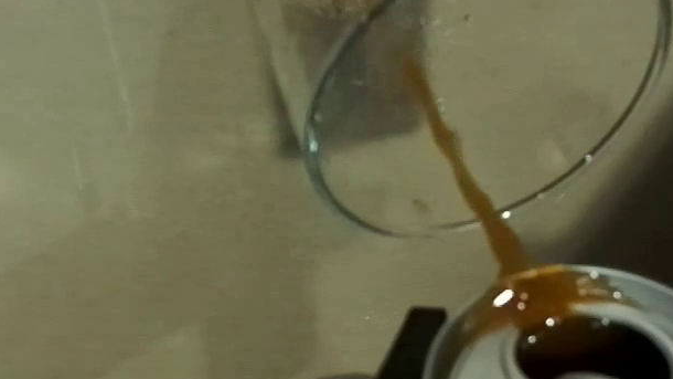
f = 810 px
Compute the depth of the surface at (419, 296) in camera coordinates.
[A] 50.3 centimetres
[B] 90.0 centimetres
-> [A] 50.3 centimetres
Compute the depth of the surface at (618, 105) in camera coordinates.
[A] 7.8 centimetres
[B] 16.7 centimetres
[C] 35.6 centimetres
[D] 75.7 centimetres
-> [B] 16.7 centimetres
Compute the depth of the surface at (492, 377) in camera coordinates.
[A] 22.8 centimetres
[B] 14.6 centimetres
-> [B] 14.6 centimetres
